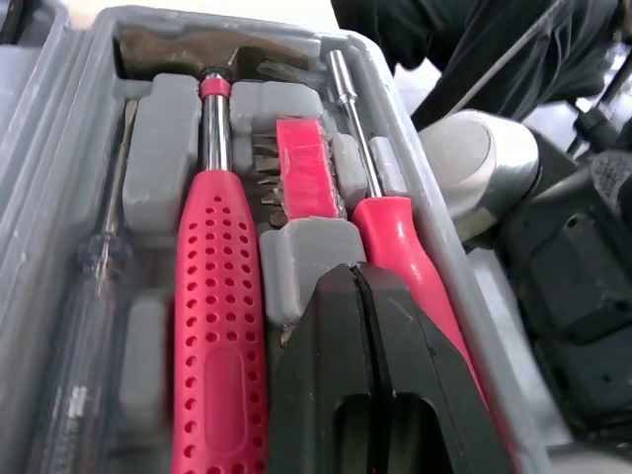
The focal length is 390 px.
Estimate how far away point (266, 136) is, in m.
0.139
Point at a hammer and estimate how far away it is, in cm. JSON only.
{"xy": [219, 327], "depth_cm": 9.4}
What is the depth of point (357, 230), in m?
0.117
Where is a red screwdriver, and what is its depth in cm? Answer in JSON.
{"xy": [400, 238], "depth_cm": 11.5}
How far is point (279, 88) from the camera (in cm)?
14.6
